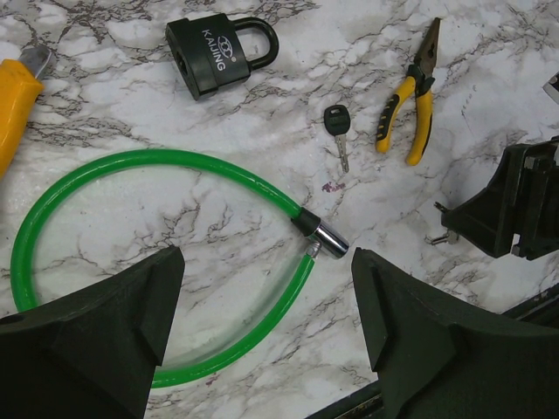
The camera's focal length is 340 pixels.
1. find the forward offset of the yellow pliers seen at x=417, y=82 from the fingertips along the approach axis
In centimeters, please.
It's 24.4 centimeters.
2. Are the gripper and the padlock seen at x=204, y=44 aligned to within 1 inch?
no
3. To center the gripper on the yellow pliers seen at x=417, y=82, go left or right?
Should be right.
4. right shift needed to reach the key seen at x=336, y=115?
yes
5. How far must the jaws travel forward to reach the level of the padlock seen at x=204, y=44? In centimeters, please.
I'd say 18.2 centimeters.
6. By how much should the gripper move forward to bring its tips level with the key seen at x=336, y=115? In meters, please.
0.197 meters ahead.
